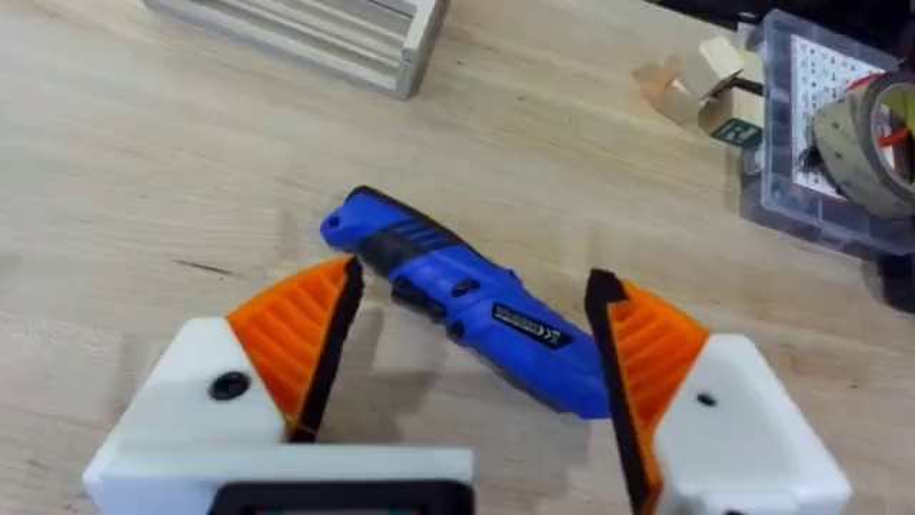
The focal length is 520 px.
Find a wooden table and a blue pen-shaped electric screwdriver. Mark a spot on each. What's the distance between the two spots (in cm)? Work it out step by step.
Wooden table: pixel (129, 170), depth ≈ 31.1 cm
Blue pen-shaped electric screwdriver: pixel (465, 303), depth ≈ 28.9 cm
Difference across the image ≈ 21.4 cm
Depth difference = 31.1 - 28.9 = 2.2 cm
Straight-line distance = √(difference across the image² + depth difference²) = √(21.4² + 2.2²) = 21.5 cm
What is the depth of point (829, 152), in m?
0.38
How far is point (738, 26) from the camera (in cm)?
48.7
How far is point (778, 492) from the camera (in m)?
0.11
